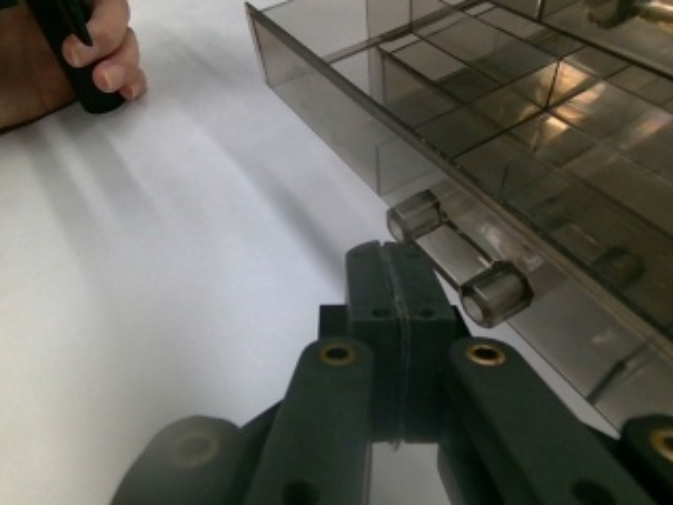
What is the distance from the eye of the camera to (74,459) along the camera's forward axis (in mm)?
133

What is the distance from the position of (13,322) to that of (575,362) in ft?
0.60

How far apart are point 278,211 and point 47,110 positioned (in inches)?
6.56

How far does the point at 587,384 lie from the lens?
3.35 inches

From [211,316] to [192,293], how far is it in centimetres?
1.4

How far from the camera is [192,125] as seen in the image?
0.760 feet

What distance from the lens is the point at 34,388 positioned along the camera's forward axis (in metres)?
0.15

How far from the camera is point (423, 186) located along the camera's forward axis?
0.357 ft

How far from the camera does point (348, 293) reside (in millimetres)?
87

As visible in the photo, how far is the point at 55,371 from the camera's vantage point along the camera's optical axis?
0.15m

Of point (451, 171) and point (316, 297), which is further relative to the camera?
point (316, 297)

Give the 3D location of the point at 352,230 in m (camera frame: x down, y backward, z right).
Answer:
(-0.008, -0.173, 0.006)

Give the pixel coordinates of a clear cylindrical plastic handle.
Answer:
(461, 257)

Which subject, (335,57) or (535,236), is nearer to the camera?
(535,236)

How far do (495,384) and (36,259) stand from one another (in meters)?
0.19

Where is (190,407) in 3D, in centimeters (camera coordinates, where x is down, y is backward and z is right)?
(4.7, -13.8, -4.4)

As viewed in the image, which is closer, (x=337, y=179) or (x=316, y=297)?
(x=316, y=297)

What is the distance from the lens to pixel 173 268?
0.17 meters
